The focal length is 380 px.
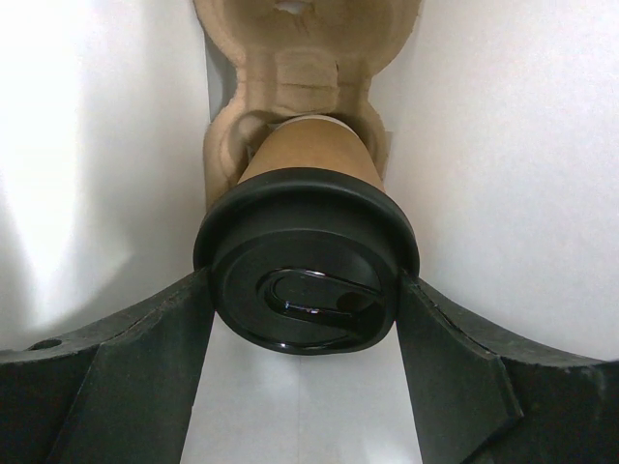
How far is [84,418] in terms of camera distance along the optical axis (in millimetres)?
67

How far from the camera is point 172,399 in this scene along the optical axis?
105mm

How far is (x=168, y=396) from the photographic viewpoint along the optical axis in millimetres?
103

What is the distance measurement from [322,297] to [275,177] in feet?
0.157

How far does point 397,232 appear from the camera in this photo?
0.135 metres

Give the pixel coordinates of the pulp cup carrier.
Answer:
(290, 58)

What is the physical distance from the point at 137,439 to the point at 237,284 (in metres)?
0.060

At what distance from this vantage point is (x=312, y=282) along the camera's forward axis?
0.137 metres

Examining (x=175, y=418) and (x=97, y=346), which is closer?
(x=97, y=346)

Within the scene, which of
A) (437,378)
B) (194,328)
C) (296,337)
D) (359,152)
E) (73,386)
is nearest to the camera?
(73,386)

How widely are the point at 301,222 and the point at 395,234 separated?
35 mm

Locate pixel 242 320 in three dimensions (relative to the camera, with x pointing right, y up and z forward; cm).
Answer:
(-3.0, -3.6, 15.0)

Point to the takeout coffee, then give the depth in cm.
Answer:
[305, 242], 12.5 cm

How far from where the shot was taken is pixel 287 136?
0.177 m

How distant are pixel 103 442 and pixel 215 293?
70mm

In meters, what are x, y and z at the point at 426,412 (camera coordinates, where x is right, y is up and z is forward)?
(0.030, -0.050, 0.104)

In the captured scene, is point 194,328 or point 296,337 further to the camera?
point 296,337

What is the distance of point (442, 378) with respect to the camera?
0.089m

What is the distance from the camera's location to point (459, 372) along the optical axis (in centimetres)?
7.9
